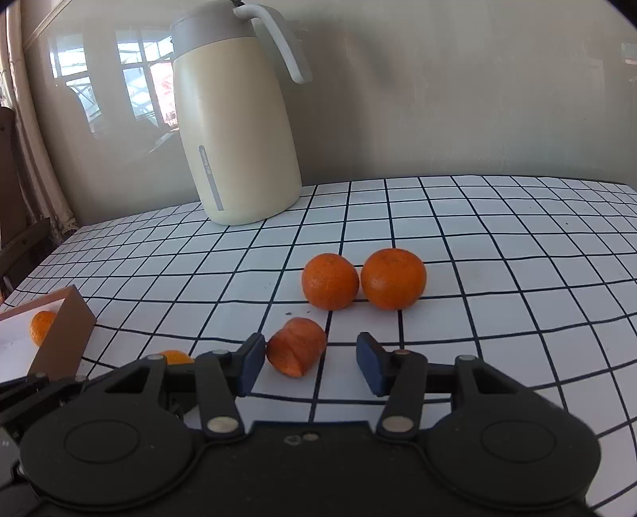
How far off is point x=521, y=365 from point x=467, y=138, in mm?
349

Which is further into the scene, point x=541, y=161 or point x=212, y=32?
point x=541, y=161

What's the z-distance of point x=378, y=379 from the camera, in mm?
94

